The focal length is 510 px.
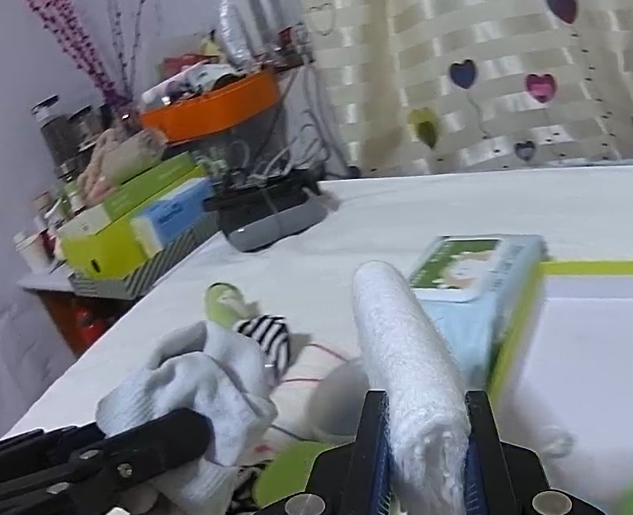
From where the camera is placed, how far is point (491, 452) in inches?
3.43

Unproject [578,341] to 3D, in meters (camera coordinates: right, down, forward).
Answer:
(0.179, 0.058, 0.315)

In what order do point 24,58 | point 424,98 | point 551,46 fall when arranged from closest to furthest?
point 551,46, point 424,98, point 24,58

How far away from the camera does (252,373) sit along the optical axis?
0.199 m

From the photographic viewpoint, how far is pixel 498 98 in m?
0.729

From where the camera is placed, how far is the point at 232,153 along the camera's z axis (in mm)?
1014

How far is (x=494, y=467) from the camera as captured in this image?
83mm

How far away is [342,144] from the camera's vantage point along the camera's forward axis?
834 millimetres

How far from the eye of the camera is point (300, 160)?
1068 millimetres

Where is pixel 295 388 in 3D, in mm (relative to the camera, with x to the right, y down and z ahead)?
(-15, 83, 320)

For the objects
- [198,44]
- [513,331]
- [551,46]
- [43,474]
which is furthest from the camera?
[198,44]

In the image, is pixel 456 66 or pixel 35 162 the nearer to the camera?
pixel 456 66

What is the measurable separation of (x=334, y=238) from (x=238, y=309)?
0.202 metres

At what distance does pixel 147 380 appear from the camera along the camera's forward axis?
0.177 metres

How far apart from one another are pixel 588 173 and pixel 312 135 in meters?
0.617

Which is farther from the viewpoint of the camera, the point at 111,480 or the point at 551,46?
the point at 551,46

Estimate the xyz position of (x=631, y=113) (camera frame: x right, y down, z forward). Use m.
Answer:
(0.446, -0.219, 0.614)

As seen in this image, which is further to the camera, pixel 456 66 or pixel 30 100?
pixel 30 100

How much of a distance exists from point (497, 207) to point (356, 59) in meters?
0.370

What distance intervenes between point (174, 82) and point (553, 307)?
88.0 cm

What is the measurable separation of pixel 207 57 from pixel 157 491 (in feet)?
3.284

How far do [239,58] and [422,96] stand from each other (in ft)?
1.421

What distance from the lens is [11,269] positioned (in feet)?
3.859
